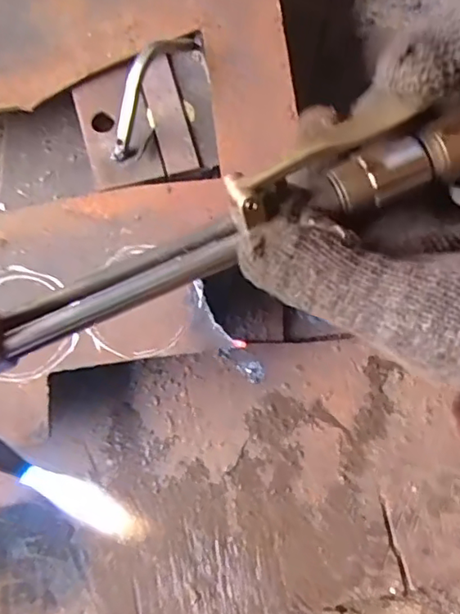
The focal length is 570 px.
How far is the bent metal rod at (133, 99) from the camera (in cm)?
49.4
